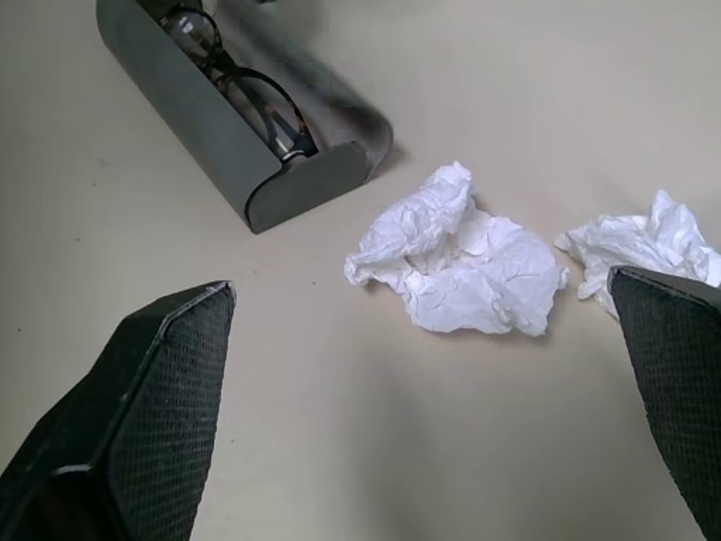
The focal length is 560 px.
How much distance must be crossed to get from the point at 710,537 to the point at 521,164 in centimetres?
21.4

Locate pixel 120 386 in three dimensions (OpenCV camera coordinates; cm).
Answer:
(-2.7, 1.3, 6.3)

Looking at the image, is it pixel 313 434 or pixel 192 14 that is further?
pixel 192 14

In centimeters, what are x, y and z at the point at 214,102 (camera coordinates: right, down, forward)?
(-5.7, -6.7, 21.9)

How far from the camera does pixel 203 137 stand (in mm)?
219

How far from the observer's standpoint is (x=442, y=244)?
0.677 feet

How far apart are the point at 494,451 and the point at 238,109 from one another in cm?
16.5

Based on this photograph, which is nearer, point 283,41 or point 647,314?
point 647,314

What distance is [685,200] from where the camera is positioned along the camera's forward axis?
0.850 ft

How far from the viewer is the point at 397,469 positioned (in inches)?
6.64

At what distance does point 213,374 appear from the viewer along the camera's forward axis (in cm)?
8.9

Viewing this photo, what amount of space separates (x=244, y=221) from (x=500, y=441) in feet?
0.419

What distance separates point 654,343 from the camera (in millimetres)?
85

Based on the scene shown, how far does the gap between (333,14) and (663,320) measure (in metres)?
0.300

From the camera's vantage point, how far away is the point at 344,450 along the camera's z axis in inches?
6.74

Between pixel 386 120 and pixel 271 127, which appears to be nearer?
pixel 271 127

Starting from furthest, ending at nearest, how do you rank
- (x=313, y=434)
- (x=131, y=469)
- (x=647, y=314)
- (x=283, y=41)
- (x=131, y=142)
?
(x=283, y=41), (x=131, y=142), (x=313, y=434), (x=647, y=314), (x=131, y=469)

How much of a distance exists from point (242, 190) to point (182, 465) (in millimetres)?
145

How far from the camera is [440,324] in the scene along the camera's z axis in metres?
0.194

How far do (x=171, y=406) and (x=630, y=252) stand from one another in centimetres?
17.9

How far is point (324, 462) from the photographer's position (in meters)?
0.168

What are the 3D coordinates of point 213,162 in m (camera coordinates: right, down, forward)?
(-0.057, -0.042, 0.218)

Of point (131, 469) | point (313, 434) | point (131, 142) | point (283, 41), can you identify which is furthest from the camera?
point (283, 41)
